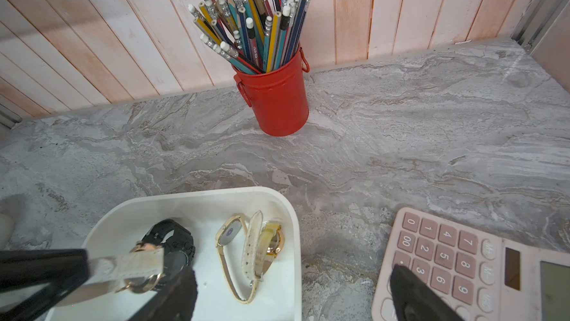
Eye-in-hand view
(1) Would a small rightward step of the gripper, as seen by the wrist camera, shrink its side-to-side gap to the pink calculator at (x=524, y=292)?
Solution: yes
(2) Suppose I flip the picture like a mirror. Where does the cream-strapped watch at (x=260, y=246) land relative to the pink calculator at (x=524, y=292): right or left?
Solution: right
